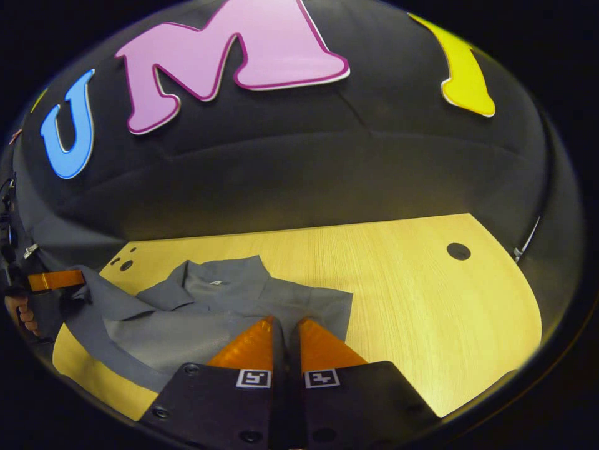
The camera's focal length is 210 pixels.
Question: How far into the scene is the spot at (x=390, y=222), counting from the camera?
Answer: 43.2 cm

Question: closer one? the spot at (x=131, y=241) / the spot at (x=302, y=148)
Answer: the spot at (x=302, y=148)

Question: Is the gap between the camera and the spot at (x=246, y=276) smaller than 60 cm?
Answer: yep

Question: What is the distance between the camera and the spot at (x=352, y=102)?
Answer: 23.0 cm

